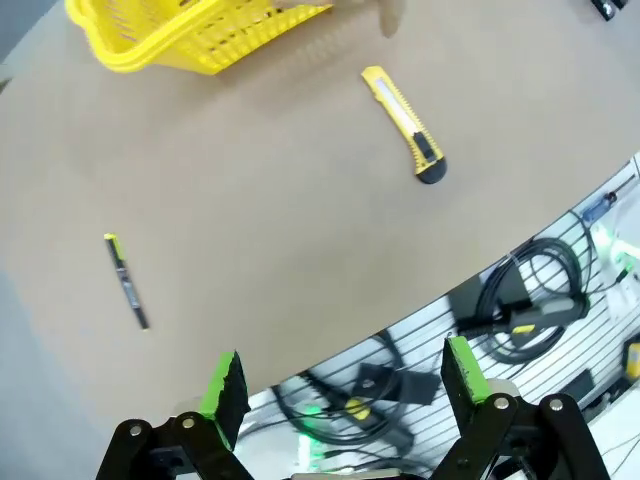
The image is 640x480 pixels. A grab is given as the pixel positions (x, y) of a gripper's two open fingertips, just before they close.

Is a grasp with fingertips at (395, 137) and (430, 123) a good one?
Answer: Yes

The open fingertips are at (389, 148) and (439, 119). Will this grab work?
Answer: Yes

